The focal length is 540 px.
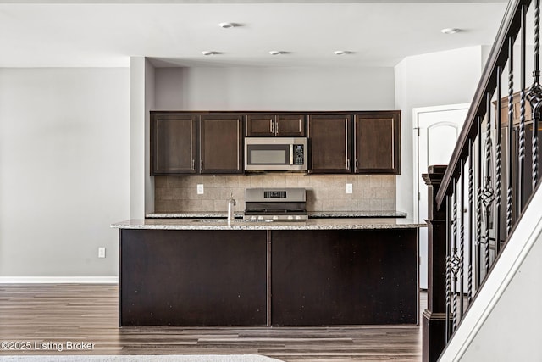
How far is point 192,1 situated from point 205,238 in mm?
1844

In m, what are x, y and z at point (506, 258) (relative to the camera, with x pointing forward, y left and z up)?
(1.67, -0.73, -0.24)

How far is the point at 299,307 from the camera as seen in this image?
4.25m

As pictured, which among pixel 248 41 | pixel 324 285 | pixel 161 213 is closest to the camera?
pixel 324 285

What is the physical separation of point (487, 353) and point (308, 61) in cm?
476

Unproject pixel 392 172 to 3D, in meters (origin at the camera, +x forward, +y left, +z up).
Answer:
(6.17, -1.40, 0.10)

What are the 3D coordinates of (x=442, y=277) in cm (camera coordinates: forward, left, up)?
(239, -76, -43)

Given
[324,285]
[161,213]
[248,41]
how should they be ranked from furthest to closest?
[161,213], [248,41], [324,285]

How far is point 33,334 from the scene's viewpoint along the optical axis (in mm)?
4090

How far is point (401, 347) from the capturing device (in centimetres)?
379

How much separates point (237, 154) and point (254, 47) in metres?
1.31

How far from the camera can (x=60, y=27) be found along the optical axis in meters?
4.77

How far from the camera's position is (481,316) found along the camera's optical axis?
1776mm

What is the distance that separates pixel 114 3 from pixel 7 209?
11.2ft

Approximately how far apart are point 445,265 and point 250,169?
397 centimetres

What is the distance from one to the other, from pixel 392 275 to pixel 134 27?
3071 millimetres

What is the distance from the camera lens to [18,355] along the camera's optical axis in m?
3.58

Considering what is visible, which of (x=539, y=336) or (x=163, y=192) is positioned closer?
(x=539, y=336)

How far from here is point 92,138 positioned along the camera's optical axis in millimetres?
6375

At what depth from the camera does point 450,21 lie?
4621mm

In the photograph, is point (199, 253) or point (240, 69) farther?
point (240, 69)

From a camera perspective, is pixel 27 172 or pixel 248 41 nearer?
pixel 248 41

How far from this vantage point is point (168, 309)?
4254 mm
